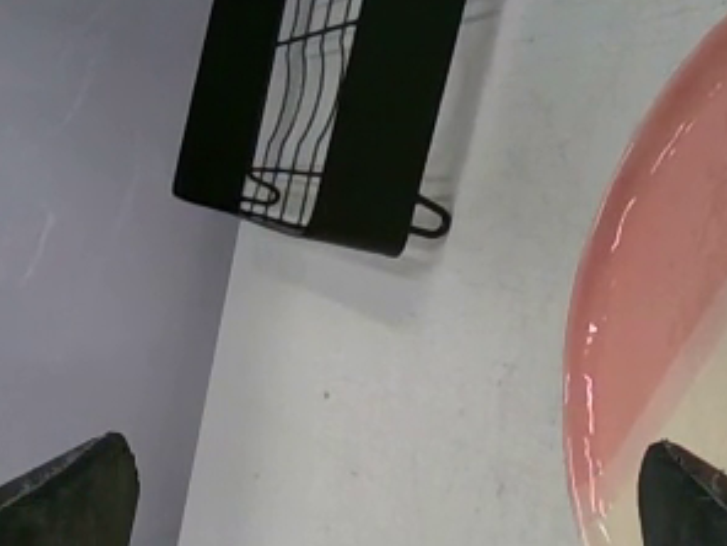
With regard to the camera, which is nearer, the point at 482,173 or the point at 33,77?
the point at 482,173

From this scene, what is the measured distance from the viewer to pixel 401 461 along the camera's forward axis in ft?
1.539

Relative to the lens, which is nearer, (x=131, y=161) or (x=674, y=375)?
(x=674, y=375)

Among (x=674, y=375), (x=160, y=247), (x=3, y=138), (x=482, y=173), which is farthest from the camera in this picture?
(x=160, y=247)

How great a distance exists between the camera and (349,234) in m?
0.441

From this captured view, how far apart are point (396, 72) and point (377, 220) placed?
0.065 meters

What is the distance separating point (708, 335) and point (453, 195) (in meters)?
0.218

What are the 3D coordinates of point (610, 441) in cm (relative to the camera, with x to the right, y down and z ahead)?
(7.9, 5.4, 30.0)

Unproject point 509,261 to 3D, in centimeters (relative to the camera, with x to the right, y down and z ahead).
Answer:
(6.3, -0.4, 41.4)

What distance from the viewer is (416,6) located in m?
0.427

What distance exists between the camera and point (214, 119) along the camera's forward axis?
686 millimetres

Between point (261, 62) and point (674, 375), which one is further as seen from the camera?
point (261, 62)

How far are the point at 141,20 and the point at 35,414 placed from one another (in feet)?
1.093

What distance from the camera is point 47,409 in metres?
0.808

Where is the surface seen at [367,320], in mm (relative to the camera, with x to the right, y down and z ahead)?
(3, 27, 538)

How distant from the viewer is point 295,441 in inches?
23.73

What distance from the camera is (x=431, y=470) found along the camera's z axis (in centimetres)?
44.1

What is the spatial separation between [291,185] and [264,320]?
0.116 meters

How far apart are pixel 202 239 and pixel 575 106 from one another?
505 millimetres

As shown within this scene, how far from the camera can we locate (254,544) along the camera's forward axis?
0.638 metres

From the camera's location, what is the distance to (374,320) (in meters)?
0.531

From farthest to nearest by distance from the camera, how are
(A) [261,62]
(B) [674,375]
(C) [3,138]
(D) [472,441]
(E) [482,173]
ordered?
(C) [3,138] > (A) [261,62] > (E) [482,173] > (D) [472,441] > (B) [674,375]

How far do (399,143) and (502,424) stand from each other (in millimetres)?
132
